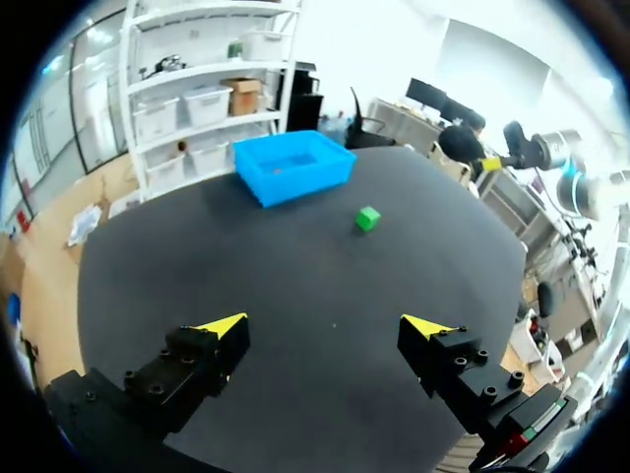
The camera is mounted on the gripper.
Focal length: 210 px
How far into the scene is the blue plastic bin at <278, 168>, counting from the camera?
467 millimetres
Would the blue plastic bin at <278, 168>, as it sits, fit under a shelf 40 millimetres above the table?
no
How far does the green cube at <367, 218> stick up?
29 millimetres
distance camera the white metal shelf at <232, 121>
1133 millimetres
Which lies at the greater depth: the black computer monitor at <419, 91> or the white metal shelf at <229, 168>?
the black computer monitor
